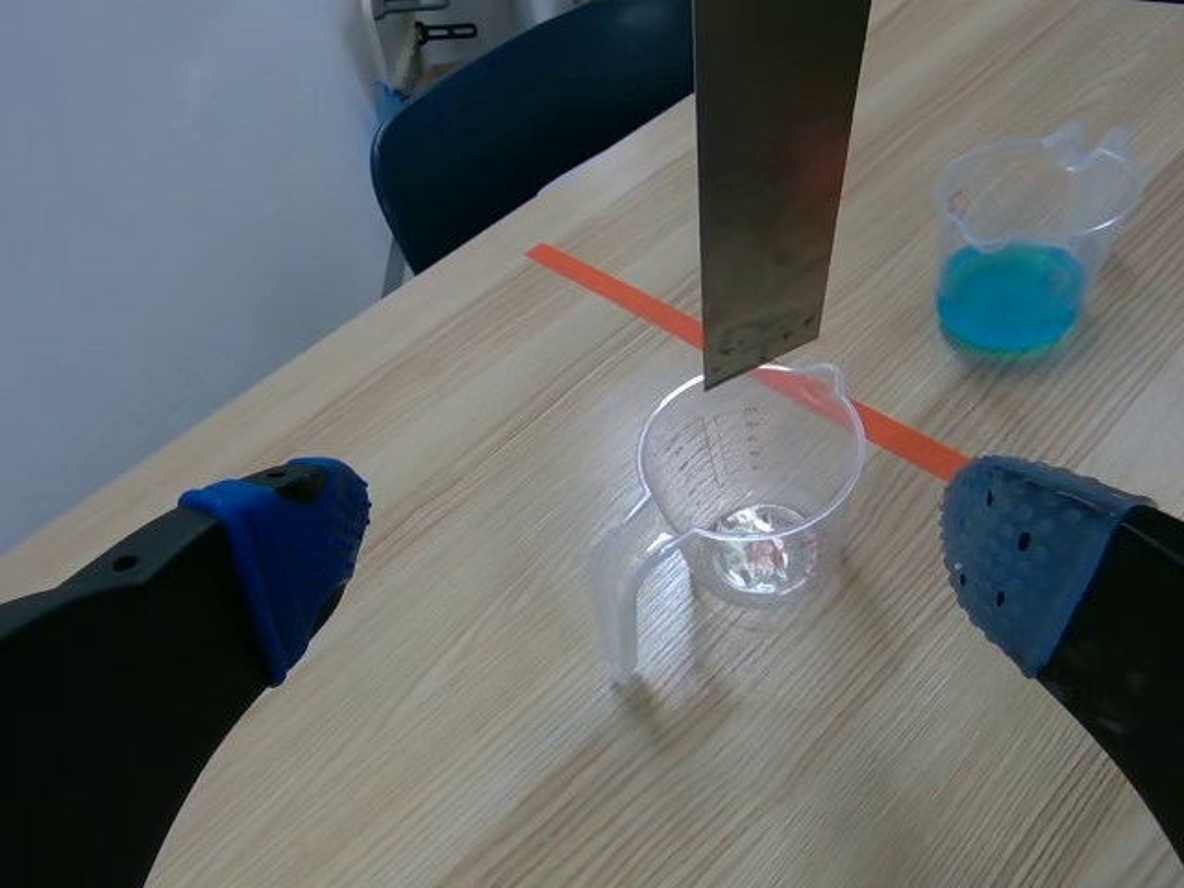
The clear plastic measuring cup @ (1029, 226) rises 83mm from the tabletop.
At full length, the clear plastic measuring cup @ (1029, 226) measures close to 113mm.
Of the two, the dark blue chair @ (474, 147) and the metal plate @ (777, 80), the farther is the dark blue chair.
